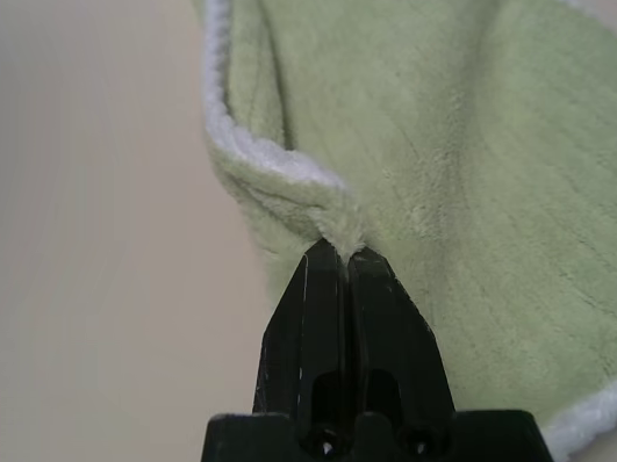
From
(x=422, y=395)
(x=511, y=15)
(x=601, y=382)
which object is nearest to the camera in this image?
(x=422, y=395)

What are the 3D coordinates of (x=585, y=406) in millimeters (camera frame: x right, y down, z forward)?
(82, 52, 137)

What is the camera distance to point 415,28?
200 millimetres

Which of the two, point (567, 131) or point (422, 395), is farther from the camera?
point (567, 131)

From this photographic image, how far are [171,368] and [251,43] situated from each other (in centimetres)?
12.8

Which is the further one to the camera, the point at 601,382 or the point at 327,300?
the point at 601,382

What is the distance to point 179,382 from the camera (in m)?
0.150

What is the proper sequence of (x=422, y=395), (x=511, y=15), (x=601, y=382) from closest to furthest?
(x=422, y=395) → (x=601, y=382) → (x=511, y=15)

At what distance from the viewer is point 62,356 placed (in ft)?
0.492

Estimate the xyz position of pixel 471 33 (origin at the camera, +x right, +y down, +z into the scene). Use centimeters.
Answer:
(7.4, -9.0, 20.5)

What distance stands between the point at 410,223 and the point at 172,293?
8.9 centimetres

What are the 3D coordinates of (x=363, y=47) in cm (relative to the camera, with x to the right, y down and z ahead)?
(2.4, -8.0, 19.5)

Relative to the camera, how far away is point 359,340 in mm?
88

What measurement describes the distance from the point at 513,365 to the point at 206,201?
0.124m

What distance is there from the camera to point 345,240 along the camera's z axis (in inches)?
5.03

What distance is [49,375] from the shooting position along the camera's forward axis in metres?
0.147

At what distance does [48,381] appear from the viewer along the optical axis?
0.480 ft

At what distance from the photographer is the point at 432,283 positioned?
0.158 m

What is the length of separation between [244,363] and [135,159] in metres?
0.096

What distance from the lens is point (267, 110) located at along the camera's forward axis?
0.168m

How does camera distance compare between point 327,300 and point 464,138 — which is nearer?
point 327,300

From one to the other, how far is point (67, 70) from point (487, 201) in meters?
0.195

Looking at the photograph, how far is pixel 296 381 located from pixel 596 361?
0.115 m
